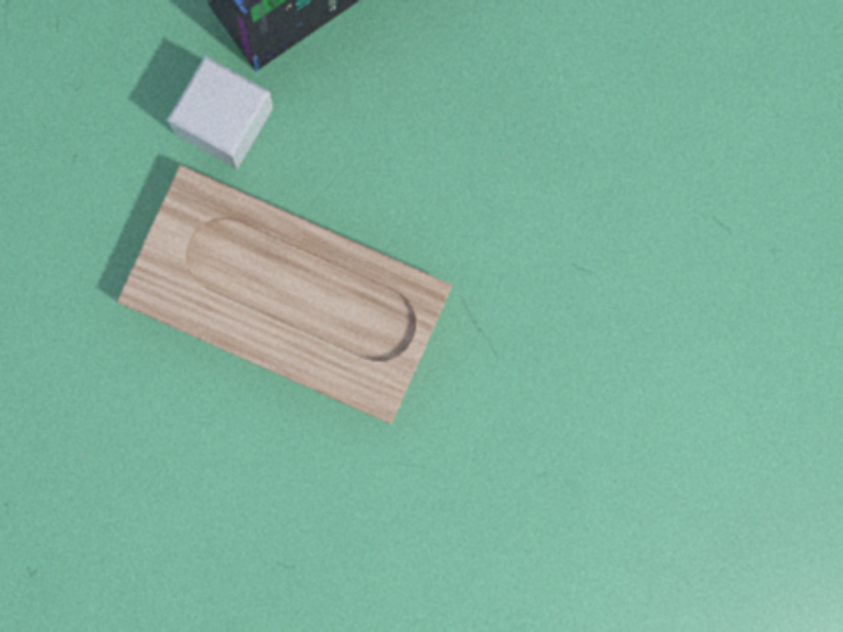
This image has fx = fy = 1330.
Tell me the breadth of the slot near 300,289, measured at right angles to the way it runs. 0.028 metres
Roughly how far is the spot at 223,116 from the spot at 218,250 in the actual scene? 0.049 metres
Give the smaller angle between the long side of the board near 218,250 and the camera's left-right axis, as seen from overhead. 24 deg
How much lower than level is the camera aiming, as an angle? 84 deg
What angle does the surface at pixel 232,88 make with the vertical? 89 deg
